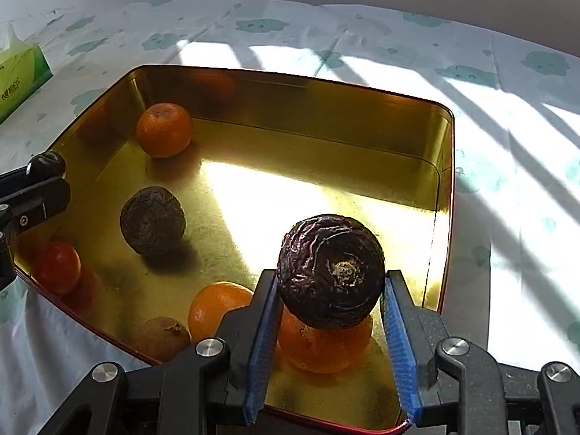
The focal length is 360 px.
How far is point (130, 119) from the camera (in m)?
0.246
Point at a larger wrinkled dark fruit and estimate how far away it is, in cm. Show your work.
Pixel: (331, 261)
Edges: (324, 329), (337, 214)
Apparent span = sqrt((337 - 324)^2 + (329 - 214)^2) = 116 px
Actual span ≈ 3.7 cm
Distance = focal length * actual span / apparent span = 360 * 3.7 / 116 = 11.5 cm
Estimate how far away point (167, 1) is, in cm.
47.2
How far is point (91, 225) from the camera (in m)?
0.195
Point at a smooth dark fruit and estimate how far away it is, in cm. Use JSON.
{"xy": [164, 337], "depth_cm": 13.0}
